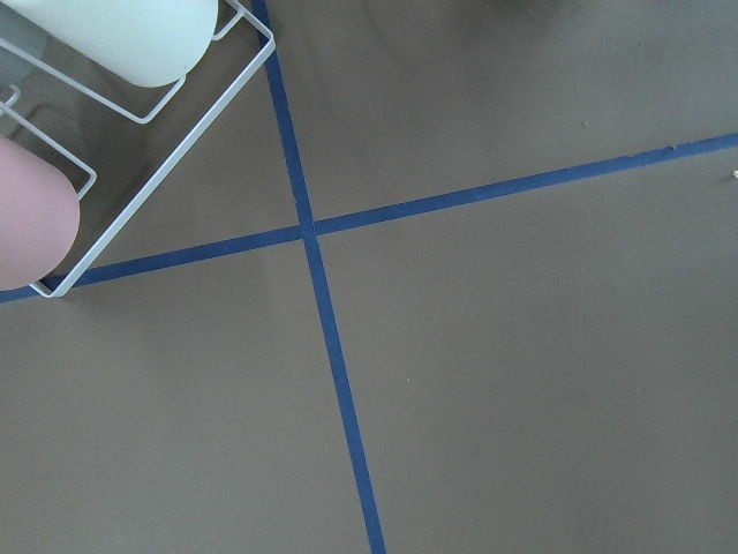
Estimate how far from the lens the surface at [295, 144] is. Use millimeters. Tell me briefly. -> Its depth is about 371 mm.
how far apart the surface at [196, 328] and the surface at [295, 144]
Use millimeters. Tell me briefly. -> Straight line: 143 mm.
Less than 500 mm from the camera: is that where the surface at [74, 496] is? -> Yes
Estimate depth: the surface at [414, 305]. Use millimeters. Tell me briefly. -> It's 375 mm away.
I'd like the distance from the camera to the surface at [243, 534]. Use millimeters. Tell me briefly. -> Around 366 mm.
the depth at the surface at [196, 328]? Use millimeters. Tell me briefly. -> About 365 mm.
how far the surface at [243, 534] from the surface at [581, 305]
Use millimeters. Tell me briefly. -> Roughly 284 mm in a straight line.
